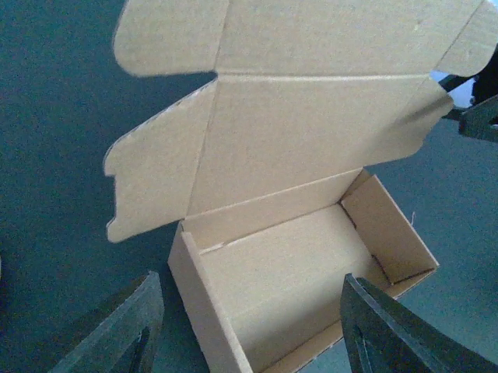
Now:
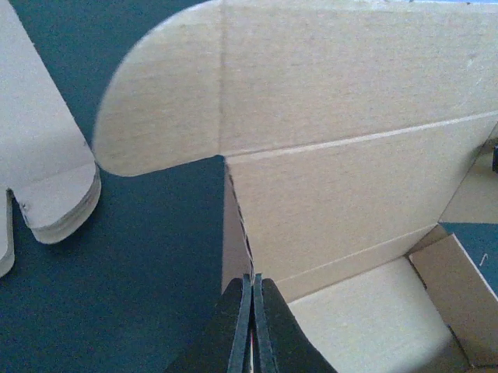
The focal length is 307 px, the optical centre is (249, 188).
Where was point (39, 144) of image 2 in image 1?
out of view
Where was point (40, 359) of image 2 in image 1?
out of view
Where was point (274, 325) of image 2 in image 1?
on the gripper
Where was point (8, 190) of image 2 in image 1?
out of view
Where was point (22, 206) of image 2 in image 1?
out of view
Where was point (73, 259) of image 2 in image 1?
out of view
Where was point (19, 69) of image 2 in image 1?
out of view
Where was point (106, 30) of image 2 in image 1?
out of view
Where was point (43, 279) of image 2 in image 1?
out of view
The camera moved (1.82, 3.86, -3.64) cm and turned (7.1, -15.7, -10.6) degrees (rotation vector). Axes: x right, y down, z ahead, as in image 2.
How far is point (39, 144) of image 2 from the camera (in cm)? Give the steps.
Match in image 1: out of view, so can't triangulate
Depth: about 23.8 cm
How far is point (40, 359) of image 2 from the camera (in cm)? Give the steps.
Match in image 1: out of view, so can't triangulate
Depth: about 17.3 cm
